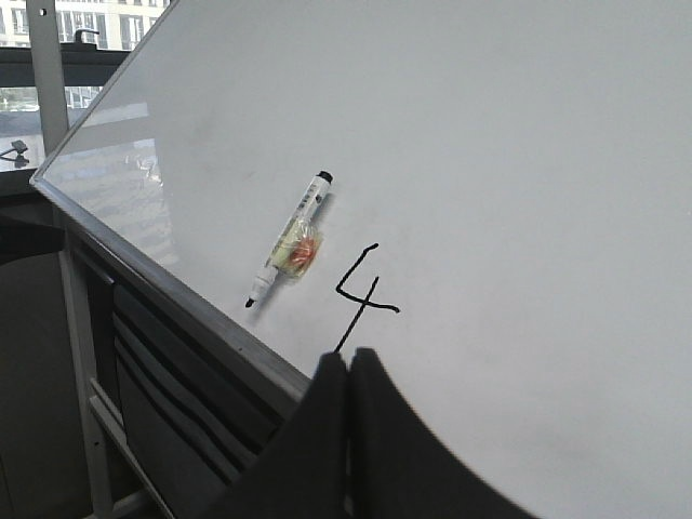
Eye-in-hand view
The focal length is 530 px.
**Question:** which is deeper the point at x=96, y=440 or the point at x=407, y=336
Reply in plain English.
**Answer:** The point at x=96, y=440 is the more distant one.

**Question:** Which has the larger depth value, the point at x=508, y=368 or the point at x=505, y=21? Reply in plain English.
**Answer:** The point at x=505, y=21, I'd say.

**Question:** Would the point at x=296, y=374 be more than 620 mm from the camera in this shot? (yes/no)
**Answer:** No.

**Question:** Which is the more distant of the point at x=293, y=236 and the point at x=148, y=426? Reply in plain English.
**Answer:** The point at x=148, y=426 lies farther out.

